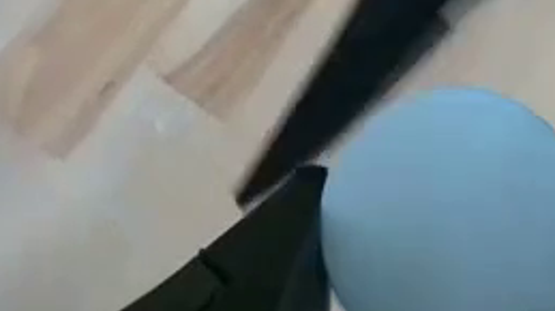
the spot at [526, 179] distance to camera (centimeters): 9
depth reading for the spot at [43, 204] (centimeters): 28
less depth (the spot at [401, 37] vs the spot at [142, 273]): spot at [401, 37]
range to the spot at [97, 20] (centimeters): 29
